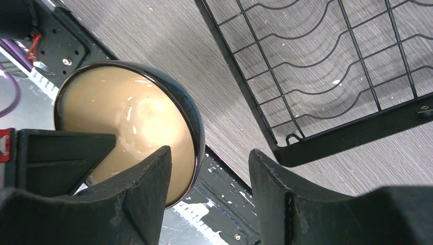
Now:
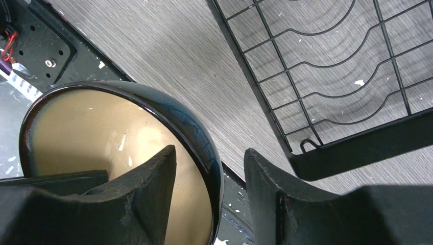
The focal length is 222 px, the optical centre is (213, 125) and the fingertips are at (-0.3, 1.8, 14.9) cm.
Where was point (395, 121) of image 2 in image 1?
[368, 116]
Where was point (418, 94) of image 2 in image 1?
[389, 94]
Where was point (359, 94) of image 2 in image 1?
[336, 92]
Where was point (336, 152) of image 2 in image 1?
[315, 143]
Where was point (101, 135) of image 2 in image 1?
[113, 106]
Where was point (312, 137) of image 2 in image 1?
[296, 131]
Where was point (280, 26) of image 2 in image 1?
[266, 31]
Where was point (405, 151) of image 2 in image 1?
[375, 139]
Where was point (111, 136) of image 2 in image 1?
[120, 108]
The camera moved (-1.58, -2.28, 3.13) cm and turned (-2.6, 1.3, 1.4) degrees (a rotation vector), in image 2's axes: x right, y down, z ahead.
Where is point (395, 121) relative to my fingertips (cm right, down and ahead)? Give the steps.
Same point in image 1: (368, 116)
Lens distortion: small
Corrected for the turn = (368, 116) rotated by (2.6, -1.3, -1.4) degrees = (361, 102)
Disparity in x = 361 - 395 = -34 px
Pixels from centre = 361 - 213 = 148 px
Depth = (focal length * move right - pixels from centre * move ahead) / disparity = (222 * (-1.58) - 148 * 3.13) / (-34) = (-350.76 - 463.24) / (-34) = -814 / (-34) = 23.9 cm
Right of the camera: about 19.9 cm
Down from the camera: about -0.4 cm
Offset = (right, down, depth) - fingertips = (19.9, -0.4, 23.9) - (-0.3, 1.8, 14.9) = (20.2, -2.2, 9.0) cm
Would closing now pinch that exact spot? no
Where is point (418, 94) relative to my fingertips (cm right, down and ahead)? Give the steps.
Same point in image 1: (389, 94)
Lens distortion: small
Corrected for the turn = (389, 94) rotated by (2.6, -1.3, -1.4) degrees = (381, 80)
Disparity in x = 381 - 418 = -37 px
Pixels from centre = 381 - 213 = 168 px
Depth = (focal length * move right - pixels from centre * move ahead) / disparity = (222 * (-1.58) - 168 * 3.13) / (-37) = (-350.76 - 525.84) / (-37) = -876.6 / (-37) = 23.7 cm
Right of the camera: about 22.2 cm
Down from the camera: about -3.3 cm
Offset = (right, down, depth) - fingertips = (22.2, -3.3, 23.7) - (-0.3, 1.8, 14.9) = (22.5, -5.1, 8.8) cm
Would closing now pinch that exact spot? no
